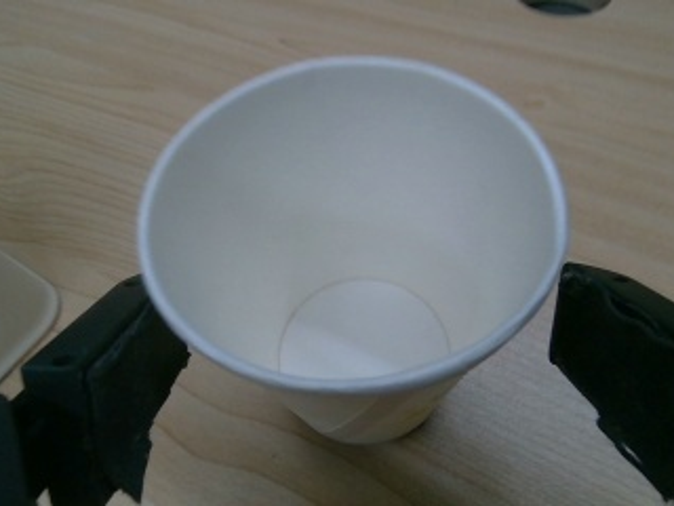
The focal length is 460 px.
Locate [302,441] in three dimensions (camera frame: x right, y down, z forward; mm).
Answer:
(-10, 55, 134)

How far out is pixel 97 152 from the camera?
21.3cm

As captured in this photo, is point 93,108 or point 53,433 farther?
point 93,108

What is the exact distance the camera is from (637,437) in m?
0.072

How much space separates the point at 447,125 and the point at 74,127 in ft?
0.671

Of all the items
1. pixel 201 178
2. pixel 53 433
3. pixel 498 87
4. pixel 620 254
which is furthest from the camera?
pixel 498 87

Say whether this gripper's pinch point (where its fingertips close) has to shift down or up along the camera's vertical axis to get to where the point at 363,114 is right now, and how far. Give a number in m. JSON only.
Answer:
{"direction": "up", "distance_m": 0.038}

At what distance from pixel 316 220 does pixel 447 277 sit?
0.039m

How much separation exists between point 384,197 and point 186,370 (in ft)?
0.284

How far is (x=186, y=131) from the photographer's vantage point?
0.091 m

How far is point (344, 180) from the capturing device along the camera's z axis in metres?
0.116

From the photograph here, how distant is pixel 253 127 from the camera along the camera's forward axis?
100 millimetres

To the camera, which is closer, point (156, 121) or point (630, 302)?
point (630, 302)

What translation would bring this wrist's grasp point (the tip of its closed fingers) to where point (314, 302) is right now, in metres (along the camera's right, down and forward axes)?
(-0.014, 0.010, 0.038)

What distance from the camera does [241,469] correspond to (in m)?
0.131

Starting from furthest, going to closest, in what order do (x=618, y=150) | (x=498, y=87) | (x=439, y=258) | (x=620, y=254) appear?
1. (x=498, y=87)
2. (x=618, y=150)
3. (x=620, y=254)
4. (x=439, y=258)

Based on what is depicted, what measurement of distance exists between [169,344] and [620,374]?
77 millimetres

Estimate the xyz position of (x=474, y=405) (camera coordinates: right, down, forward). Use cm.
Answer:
(4.1, 4.5, 13.6)

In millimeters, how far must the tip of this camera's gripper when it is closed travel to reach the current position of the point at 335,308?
39

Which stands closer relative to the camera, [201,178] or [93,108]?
[201,178]

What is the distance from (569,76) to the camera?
0.214m

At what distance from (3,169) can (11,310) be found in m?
0.100

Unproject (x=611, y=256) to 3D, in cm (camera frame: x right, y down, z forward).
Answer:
(9.5, 0.1, 15.9)

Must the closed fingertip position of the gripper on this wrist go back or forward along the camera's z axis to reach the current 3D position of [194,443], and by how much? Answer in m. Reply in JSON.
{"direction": "forward", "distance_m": 0.023}

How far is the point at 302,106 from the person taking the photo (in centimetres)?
10.2

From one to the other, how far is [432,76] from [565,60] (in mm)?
168

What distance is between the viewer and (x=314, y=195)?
0.118m
